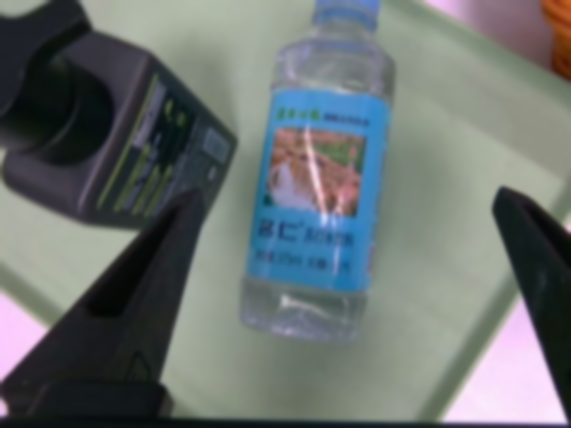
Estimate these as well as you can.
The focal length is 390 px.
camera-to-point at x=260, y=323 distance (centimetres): 16.4
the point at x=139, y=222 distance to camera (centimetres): 16.1
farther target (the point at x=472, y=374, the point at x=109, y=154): point at x=472, y=374
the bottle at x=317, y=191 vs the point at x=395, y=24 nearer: bottle at x=317, y=191
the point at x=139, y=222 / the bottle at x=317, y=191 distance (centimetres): 7.4
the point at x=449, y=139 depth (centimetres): 21.0
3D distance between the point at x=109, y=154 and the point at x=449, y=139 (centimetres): 17.1
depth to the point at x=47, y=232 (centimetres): 24.6
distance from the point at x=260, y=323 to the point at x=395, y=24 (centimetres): 18.4
